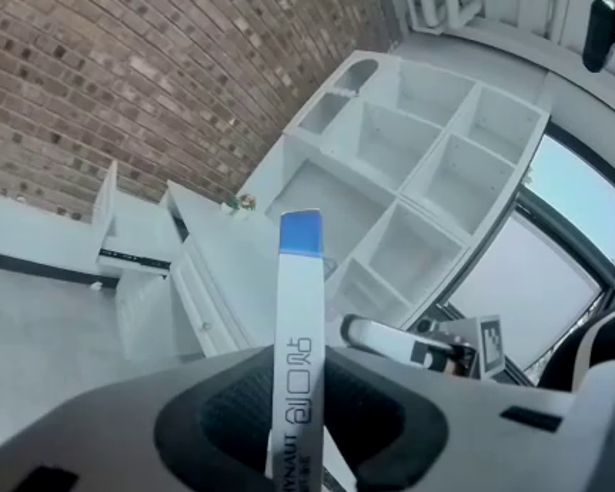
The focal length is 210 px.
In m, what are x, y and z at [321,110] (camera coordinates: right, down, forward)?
(0.082, -0.718, 1.031)

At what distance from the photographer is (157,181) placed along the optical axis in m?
0.89

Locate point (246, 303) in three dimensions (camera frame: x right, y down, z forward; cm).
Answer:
(-15.3, 14.4, 51.8)

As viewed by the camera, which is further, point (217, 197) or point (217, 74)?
point (217, 197)

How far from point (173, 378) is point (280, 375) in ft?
0.16

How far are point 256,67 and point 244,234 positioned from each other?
0.82 metres

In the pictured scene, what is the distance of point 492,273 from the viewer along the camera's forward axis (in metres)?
1.02

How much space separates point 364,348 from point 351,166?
0.79m

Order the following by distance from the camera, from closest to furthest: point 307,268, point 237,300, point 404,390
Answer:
1. point 404,390
2. point 307,268
3. point 237,300

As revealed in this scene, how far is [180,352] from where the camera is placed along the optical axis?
3.209ft

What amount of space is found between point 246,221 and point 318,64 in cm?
100.3

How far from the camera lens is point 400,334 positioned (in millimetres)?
170

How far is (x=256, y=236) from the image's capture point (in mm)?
1055

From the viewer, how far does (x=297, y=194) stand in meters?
1.30

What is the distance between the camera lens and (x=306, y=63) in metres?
0.97

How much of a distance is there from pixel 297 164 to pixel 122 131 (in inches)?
36.14

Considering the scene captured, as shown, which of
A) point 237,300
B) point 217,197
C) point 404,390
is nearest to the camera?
point 404,390

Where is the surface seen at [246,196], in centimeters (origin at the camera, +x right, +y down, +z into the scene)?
(-31.9, -26.2, 108.1)

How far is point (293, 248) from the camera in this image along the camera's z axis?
107 mm

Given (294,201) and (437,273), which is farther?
(294,201)

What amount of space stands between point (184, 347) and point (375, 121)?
1.50 m

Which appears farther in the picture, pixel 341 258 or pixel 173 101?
pixel 341 258

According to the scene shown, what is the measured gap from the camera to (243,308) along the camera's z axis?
0.49m
